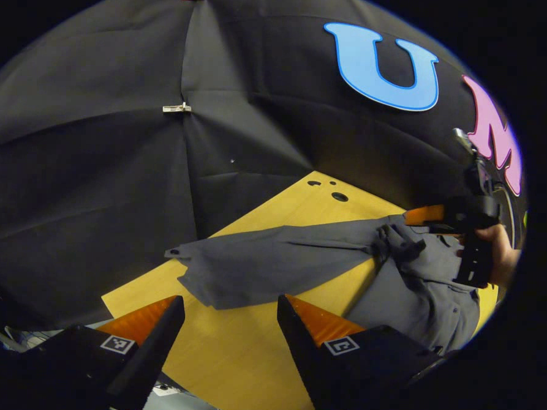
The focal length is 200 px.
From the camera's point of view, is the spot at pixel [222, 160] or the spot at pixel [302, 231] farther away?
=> The spot at pixel [222, 160].
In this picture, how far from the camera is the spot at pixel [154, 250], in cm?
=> 61.3 centimetres.
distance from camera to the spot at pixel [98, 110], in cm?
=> 30.5 centimetres.
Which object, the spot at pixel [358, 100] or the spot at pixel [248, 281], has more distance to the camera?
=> The spot at pixel [358, 100].
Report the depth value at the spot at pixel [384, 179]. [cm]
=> 57.7 centimetres.
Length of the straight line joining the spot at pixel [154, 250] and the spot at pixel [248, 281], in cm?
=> 53.8 centimetres.
